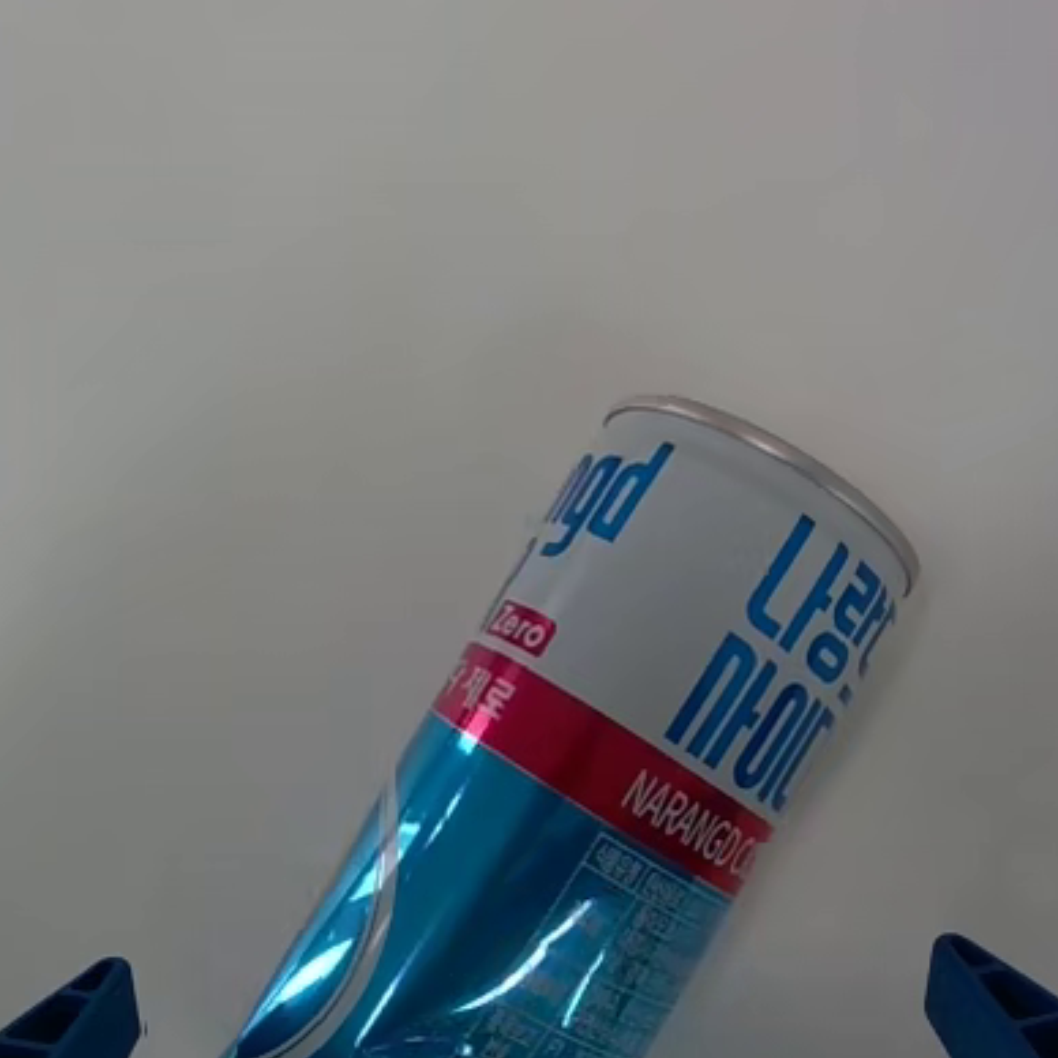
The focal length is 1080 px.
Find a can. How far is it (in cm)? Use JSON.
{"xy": [538, 887], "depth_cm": 13.3}
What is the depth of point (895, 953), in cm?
17.0
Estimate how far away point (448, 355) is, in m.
0.206
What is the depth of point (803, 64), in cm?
20.4
